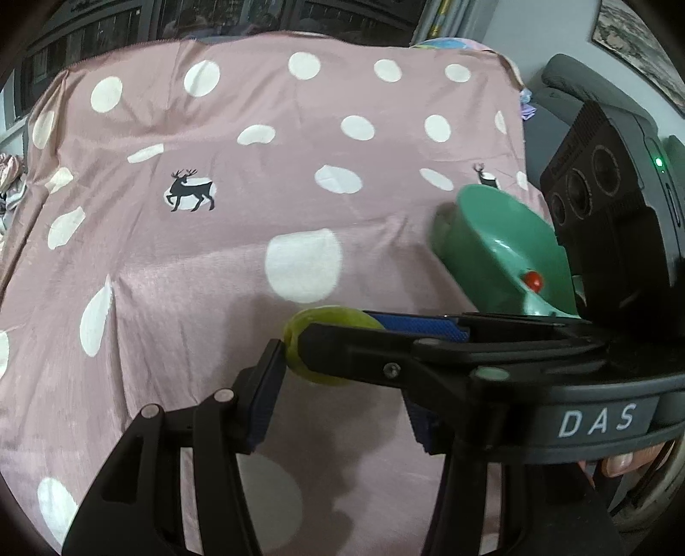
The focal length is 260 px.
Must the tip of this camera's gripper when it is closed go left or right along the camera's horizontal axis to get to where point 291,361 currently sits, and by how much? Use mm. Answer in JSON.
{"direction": "left", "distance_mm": 22}

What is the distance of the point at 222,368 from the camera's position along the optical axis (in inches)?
6.38

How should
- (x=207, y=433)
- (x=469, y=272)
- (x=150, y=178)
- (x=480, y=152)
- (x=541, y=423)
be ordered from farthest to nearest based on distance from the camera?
1. (x=480, y=152)
2. (x=150, y=178)
3. (x=469, y=272)
4. (x=207, y=433)
5. (x=541, y=423)

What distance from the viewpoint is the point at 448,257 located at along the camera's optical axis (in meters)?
0.26

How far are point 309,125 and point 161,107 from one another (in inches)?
11.11

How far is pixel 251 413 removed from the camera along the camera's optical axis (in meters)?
0.07

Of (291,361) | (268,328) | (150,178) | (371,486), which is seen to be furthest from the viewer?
(150,178)

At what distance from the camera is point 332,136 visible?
42.7 centimetres

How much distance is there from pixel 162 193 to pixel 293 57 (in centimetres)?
37.1

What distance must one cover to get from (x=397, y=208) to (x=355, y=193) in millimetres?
60

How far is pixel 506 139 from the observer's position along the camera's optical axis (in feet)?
1.67

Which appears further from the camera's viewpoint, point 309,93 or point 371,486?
point 309,93

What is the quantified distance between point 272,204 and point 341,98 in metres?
0.33

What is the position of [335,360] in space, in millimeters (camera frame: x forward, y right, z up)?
(86, -3, -28)

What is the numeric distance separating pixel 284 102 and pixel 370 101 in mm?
184

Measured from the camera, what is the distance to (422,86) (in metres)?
0.48

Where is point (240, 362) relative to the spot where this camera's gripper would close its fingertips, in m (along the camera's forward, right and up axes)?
(0.038, -0.073, -0.024)

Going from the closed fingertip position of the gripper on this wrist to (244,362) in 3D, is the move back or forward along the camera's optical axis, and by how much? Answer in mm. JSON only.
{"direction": "forward", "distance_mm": 40}

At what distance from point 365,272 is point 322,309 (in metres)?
0.13

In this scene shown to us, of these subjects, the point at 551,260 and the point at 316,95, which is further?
the point at 316,95

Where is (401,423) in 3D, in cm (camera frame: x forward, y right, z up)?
(16.5, 4.2, -10.3)

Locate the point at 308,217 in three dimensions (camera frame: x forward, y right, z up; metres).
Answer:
(0.281, -0.039, 0.068)

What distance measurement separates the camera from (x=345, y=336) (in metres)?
0.09

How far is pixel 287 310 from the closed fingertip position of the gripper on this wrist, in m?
0.09

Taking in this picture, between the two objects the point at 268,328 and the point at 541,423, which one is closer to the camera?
the point at 541,423

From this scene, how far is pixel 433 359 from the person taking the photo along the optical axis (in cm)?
6.2

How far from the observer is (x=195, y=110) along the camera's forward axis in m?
0.34
